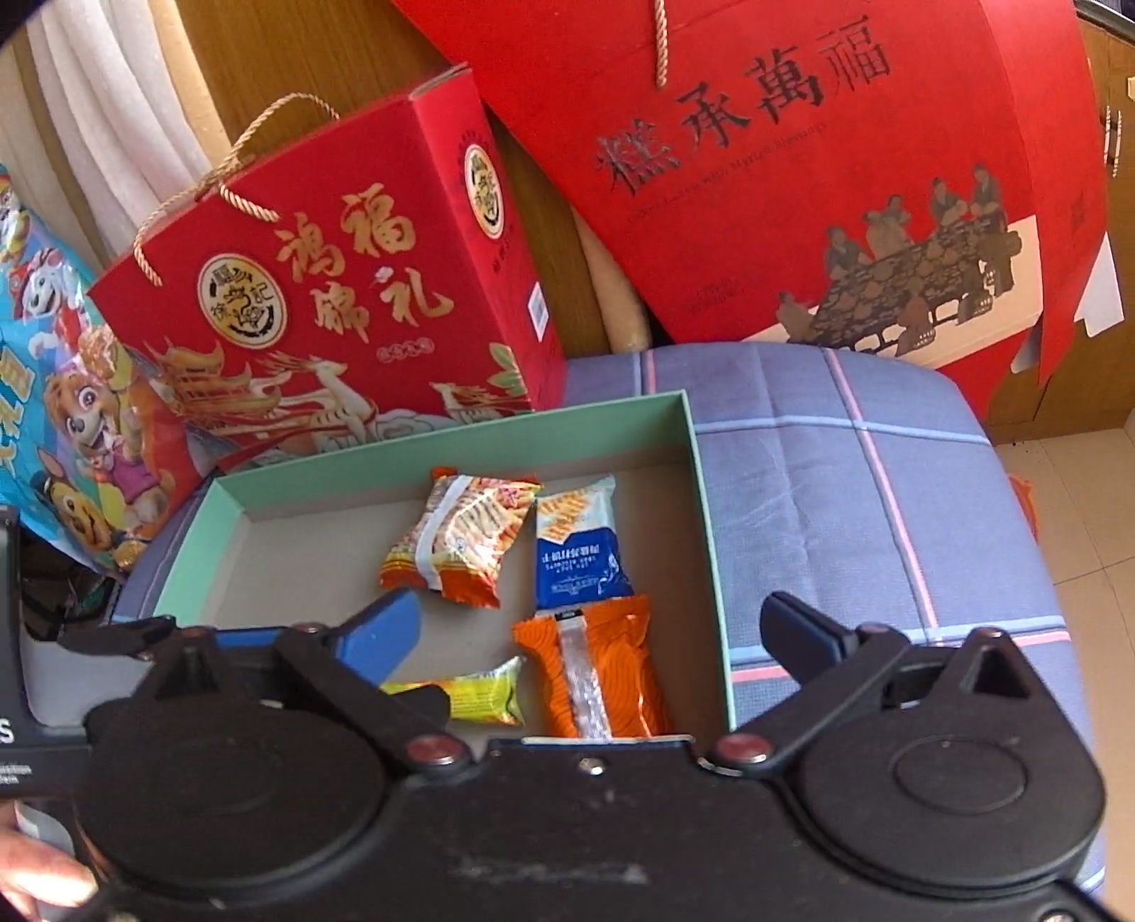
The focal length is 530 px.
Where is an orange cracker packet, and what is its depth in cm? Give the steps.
Location: (470, 520)
Opposite edges: (438, 590), (478, 476)
Apparent span = sqrt((478 - 438)^2 + (590 - 476)^2) = 121 px
Real span: about 6.9 cm
Depth = focal length * real span / apparent span = 530 * 6.9 / 121 = 30.2 cm
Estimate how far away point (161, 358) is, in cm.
30.0
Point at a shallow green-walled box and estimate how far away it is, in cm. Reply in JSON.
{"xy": [289, 542], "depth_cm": 36.5}
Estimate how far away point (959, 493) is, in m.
0.295
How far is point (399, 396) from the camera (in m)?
0.324
